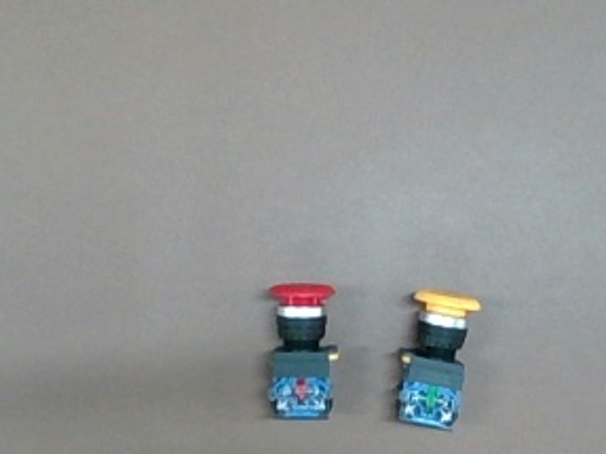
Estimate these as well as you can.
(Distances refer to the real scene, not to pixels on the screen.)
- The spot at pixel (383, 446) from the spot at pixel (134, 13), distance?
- Estimated: 29.9 cm.
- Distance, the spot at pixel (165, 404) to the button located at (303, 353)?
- Roughly 9.4 cm in a straight line.
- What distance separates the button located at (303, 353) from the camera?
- Its depth is about 46.5 cm.
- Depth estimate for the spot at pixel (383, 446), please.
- Maybe 48.5 cm.
